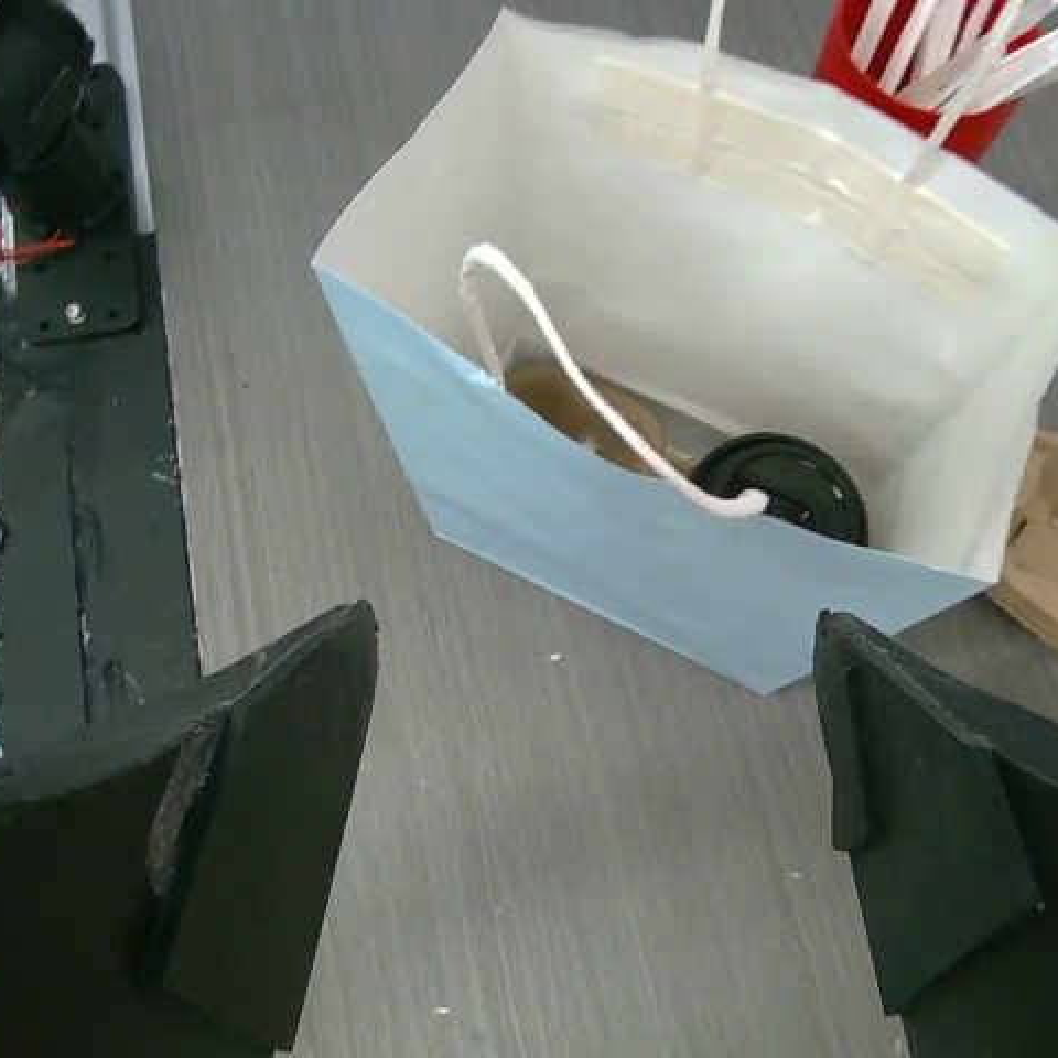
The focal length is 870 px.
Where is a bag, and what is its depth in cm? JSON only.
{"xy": [743, 247], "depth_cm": 34.6}
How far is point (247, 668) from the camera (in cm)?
11.1
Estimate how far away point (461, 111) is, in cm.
27.3
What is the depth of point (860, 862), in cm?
12.2
